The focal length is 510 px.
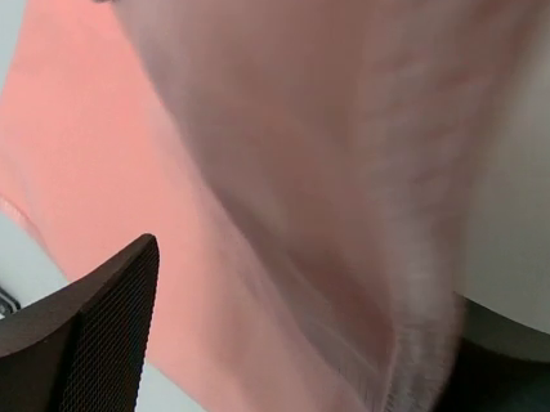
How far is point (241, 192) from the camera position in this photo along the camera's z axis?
17.2 cm

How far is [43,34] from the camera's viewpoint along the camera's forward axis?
236mm

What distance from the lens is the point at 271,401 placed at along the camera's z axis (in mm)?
186

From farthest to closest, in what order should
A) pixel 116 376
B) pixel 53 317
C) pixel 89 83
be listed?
pixel 89 83 → pixel 116 376 → pixel 53 317

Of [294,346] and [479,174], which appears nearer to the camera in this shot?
[479,174]

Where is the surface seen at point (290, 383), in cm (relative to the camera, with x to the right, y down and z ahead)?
(0.5, 6.2, 17.9)

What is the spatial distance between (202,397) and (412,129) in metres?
0.14

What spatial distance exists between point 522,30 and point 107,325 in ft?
0.37

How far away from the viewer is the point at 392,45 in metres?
0.14

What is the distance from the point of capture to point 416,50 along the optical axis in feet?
0.43

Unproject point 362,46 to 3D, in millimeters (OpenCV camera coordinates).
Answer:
(24, -44, 140)

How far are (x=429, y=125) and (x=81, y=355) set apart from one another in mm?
101

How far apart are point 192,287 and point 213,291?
1.1 centimetres

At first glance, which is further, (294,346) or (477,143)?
(294,346)

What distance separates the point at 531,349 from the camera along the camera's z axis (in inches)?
2.87

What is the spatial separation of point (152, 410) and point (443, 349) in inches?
8.19

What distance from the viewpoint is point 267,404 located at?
0.615 ft

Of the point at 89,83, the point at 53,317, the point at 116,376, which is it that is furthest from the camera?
the point at 89,83

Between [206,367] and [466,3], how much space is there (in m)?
0.16

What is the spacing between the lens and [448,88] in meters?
0.13

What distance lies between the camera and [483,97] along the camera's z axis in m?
0.12

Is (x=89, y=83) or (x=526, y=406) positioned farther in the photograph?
(x=89, y=83)

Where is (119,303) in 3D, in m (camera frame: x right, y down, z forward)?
(-0.034, 0.021, 0.109)
